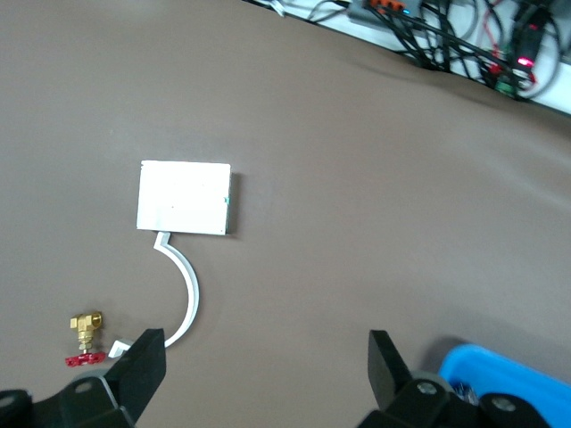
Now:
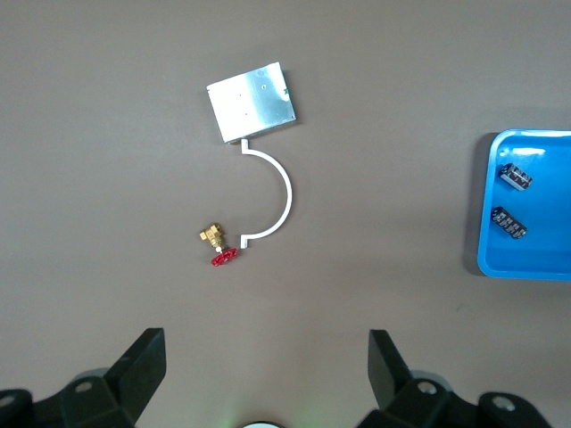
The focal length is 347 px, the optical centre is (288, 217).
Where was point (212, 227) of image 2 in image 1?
[89, 317]
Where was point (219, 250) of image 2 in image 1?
[82, 348]
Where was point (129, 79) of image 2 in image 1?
[75, 120]
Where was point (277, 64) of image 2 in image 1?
[227, 166]
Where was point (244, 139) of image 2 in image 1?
[162, 233]
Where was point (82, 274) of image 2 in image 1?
out of view
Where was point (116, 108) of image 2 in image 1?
[48, 144]
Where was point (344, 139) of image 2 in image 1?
[279, 275]
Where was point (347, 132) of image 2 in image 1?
[285, 268]
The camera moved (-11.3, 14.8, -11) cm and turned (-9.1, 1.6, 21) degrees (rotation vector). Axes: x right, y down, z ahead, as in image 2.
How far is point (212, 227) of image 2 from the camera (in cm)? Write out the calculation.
Same point in image 1: (89, 317)
Lens distortion: small
Corrected for the turn = (89, 317) rotated by (9.1, -1.6, -21) degrees = (124, 325)
Disparity in y = 325 - 227 = 98 px
Pixels from centre = 325 - 217 = 108 px
Depth = (focal length × move down - pixels from centre × move ahead) / disparity = (347 × 14.8 - 108 × (-11)) / 98 = (5135.6 - (-1188)) / 98 = 6323.6 / 98 = 64.5 cm
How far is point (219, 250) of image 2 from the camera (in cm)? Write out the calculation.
Same point in image 1: (82, 348)
Lens distortion: small
Corrected for the turn = (82, 348) rotated by (9.1, -1.6, -21) degrees = (130, 353)
Disparity in y = 353 - 250 = 103 px
Pixels from centre = 353 - 217 = 136 px
Depth = (focal length × move down - pixels from centre × move ahead) / disparity = (347 × 14.8 - 136 × (-11)) / 103 = (5135.6 - (-1496)) / 103 = 6631.6 / 103 = 64.4 cm
